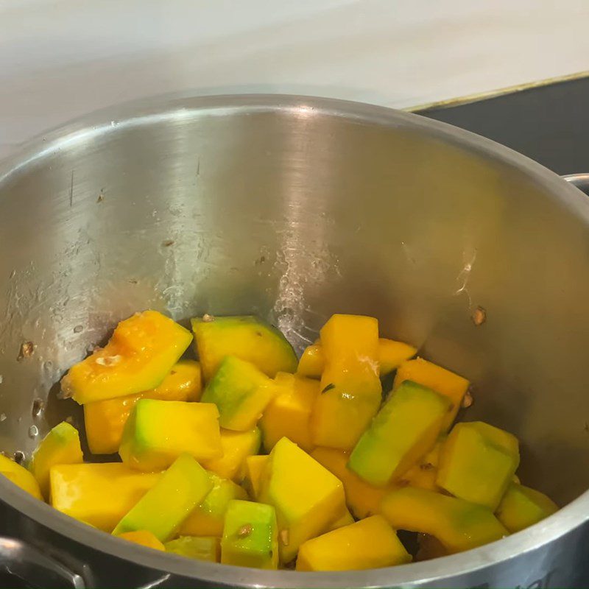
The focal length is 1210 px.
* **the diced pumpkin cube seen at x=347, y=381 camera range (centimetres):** 45.3
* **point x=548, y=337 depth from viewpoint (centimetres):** 43.3
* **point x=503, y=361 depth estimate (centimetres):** 45.5
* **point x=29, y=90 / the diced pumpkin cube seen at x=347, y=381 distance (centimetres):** 16.2
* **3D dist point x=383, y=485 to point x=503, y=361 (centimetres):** 6.7
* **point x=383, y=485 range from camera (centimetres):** 43.2
